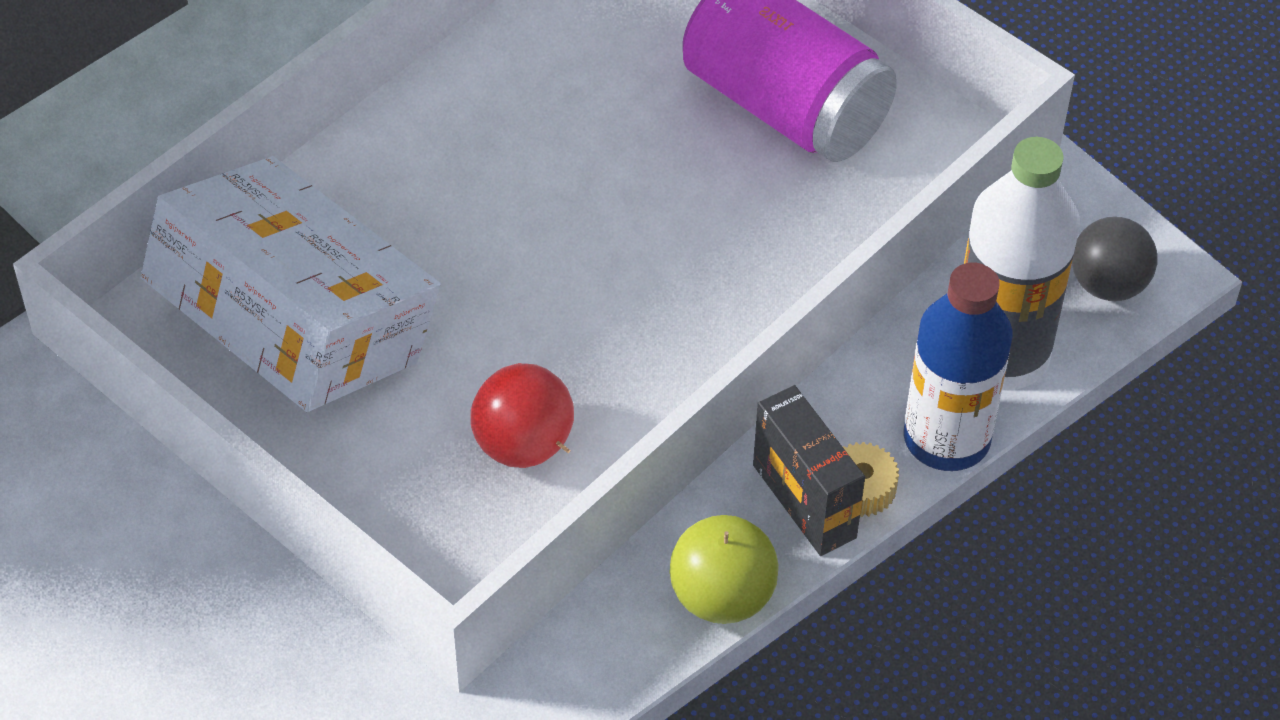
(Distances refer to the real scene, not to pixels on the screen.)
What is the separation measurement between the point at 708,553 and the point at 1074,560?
1.236m

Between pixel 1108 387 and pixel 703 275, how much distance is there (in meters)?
0.281

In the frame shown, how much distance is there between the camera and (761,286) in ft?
5.968

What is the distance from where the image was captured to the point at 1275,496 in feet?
9.309

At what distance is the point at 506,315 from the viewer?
1.802m

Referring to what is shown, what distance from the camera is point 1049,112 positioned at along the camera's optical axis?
1844 mm

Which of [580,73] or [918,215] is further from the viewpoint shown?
[580,73]

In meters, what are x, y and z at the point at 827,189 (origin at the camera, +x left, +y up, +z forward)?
(-0.130, 0.118, 1.871)

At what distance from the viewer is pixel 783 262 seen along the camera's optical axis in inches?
72.11

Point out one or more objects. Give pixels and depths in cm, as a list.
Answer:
- ball (1114,258): 177.6 cm
- bottle (1027,252): 166.0 cm

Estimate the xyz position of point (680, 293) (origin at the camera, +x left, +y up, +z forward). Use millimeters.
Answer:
(-27, 45, 1815)

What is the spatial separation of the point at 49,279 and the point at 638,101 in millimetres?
444

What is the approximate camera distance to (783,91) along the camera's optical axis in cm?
184.0

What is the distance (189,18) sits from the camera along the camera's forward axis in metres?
1.966

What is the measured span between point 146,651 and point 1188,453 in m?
1.511

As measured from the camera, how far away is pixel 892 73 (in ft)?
6.080

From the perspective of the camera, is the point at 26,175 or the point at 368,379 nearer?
the point at 368,379

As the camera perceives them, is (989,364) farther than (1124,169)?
No
